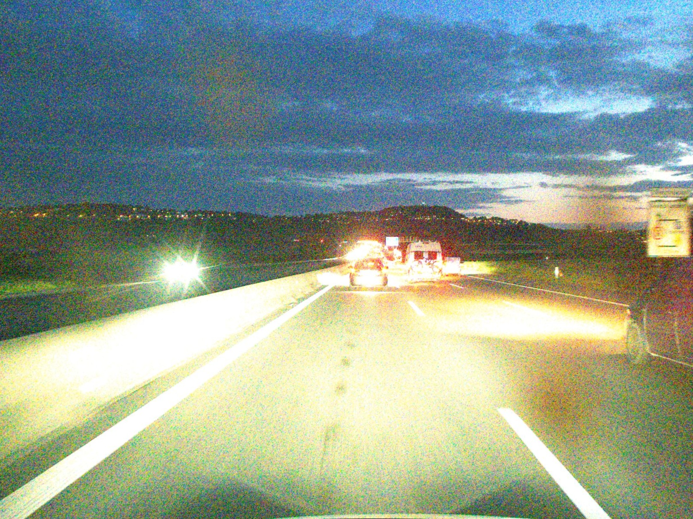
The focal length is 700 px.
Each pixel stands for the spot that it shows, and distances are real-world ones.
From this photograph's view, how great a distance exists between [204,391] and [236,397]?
20.9 inches

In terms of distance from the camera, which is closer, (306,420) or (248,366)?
(306,420)

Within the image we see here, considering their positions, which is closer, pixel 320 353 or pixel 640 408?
pixel 640 408

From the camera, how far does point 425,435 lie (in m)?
6.06

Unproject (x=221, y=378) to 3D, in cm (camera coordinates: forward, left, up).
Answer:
(890, 158, -143)

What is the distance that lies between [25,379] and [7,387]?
30 cm

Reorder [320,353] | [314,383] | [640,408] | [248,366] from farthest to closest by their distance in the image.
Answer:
[320,353]
[248,366]
[314,383]
[640,408]

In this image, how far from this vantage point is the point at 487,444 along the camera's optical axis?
18.8ft

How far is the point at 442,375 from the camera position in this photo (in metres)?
9.08

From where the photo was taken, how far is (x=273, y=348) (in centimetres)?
1173

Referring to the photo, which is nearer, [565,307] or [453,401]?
[453,401]

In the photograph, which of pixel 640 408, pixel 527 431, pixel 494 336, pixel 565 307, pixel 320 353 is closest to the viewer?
pixel 527 431

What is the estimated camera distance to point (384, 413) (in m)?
6.90

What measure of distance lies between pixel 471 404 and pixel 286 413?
6.49ft

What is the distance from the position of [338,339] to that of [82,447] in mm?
7710

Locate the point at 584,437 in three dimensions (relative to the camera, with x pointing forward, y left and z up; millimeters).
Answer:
(6003, -2059, -1474)

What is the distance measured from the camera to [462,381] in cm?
861

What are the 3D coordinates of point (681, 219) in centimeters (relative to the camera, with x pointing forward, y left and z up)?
(3443, -1676, 192)

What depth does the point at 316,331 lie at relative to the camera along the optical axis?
14443 millimetres

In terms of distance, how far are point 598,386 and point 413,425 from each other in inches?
125

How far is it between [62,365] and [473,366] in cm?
548

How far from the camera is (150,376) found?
8.79m

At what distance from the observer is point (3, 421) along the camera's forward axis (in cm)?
553
